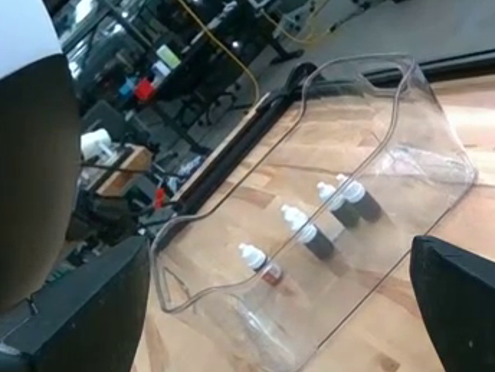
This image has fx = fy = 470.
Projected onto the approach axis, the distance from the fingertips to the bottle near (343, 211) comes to 28.1 cm.
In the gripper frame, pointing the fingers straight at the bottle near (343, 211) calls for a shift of 7.3 cm to the right and 11.2 cm down.
